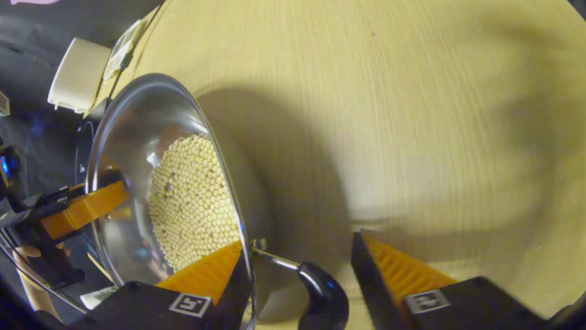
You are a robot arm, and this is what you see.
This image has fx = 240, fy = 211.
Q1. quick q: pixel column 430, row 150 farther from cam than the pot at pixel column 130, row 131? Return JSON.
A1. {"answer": false}

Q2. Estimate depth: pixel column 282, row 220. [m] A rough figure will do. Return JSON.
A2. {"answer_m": 0.18}

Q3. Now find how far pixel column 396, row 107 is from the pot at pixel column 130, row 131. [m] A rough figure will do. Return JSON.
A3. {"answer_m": 0.27}

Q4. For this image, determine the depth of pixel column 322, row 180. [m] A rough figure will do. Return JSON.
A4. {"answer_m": 0.17}

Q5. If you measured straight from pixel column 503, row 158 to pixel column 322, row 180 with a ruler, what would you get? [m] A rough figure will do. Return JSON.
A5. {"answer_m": 0.13}

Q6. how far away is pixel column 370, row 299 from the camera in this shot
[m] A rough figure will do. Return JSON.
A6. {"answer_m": 0.09}

